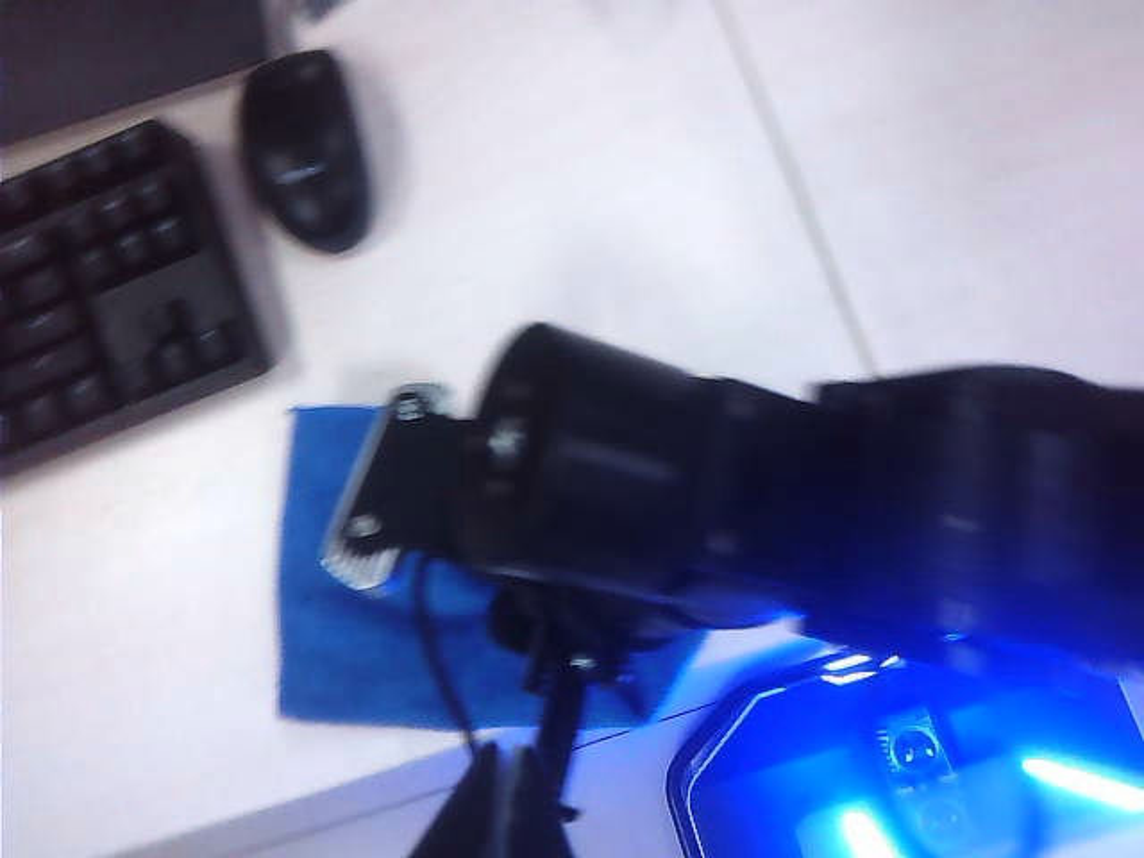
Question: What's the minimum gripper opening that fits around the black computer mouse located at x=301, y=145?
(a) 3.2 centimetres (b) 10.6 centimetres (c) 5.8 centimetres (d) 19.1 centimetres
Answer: (c)

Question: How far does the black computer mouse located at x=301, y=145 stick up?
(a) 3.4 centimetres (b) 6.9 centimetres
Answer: (a)

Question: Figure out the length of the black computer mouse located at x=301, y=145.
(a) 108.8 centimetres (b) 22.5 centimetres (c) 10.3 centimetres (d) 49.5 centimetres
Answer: (c)

